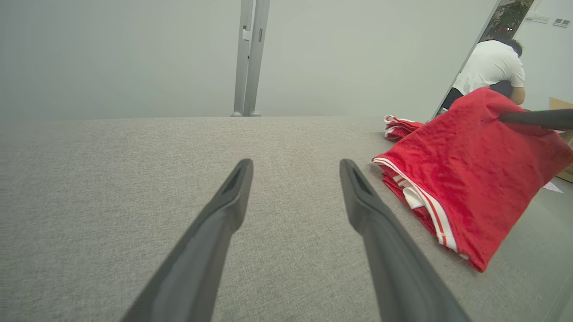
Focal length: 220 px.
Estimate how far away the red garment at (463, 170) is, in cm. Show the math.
True size ≈ 19.9 cm
Edges: (422, 222), (517, 105)
Apparent size = √((517 − 422)² + (222 − 105)²) = 151 px
Distance from the camera = focal length × true size / apparent size = 220 × 19.9 / 151 = 29.0 cm
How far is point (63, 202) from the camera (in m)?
0.197
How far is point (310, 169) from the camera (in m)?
0.315
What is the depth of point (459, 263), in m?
0.244
